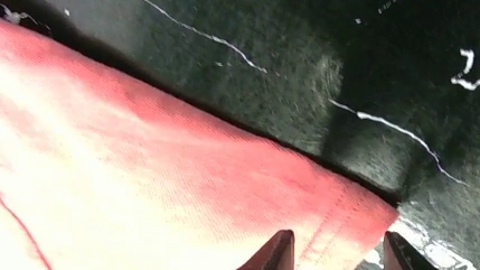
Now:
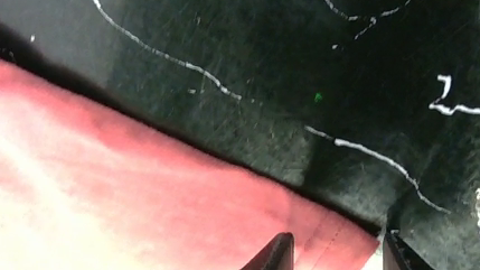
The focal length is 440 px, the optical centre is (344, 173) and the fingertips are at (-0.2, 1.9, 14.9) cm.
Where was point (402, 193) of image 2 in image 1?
[422, 166]
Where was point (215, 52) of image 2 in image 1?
[241, 26]
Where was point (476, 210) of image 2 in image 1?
out of view
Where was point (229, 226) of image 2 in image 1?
[255, 195]
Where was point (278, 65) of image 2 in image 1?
[302, 39]
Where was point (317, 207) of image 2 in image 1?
[339, 178]
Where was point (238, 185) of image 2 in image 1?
[263, 156]
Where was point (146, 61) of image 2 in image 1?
[174, 34]
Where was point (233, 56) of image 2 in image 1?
[258, 30]
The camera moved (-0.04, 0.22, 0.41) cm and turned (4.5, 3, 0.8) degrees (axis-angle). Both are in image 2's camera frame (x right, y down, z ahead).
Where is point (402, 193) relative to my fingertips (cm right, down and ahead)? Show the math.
In image 1: (422, 166)
Lens distortion: small
Without the rotation = (422, 166) rotated by (-4.5, -3, -0.8) degrees = (399, 200)
Disparity in y = 200 - 193 = 7 px, too small to triangulate
Depth: about 14.4 cm
Right of the camera = (x - centre x) * depth / focal length = (402 - 344) * 14.4 / 440 = 1.9 cm
Down from the camera = (y - centre y) * depth / focal length = (193 - 173) * 14.4 / 440 = 0.7 cm
From the fingertips = (right, down, depth) - fingertips = (1.9, 0.7, 14.4) - (-0.2, 1.9, 14.9) = (2.1, -1.2, -0.5) cm
Is that point where the fingertips would close? maybe
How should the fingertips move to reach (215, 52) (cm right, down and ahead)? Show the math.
In image 1: (241, 26)
Lens distortion: small
Without the rotation = (241, 26) rotated by (-4.5, -3, -0.8) degrees = (217, 63)
Disparity in y = 63 - 52 = 11 px
Pixels from centre = 63 - 173 = -110 px
Depth = (focal length * move down - pixels from centre * move ahead) / disparity = (440 * 0.22 - (-110) * 0.41) / 11 = (96.8 - (-45.1)) / 11 = 141.9 / 11 = 12.9 cm
Right of the camera = (x - centre x) * depth / focal length = (215 - 344) * 12.9 / 440 = -3.8 cm
Down from the camera = (y - centre y) * depth / focal length = (52 - 173) * 12.9 / 440 = -3.5 cm
From the fingertips = (right, down, depth) - fingertips = (-3.8, -3.5, 12.9) - (-0.2, 1.9, 14.9) = (-3.6, -5.4, -2.0) cm
Is that point where the fingertips would close? no
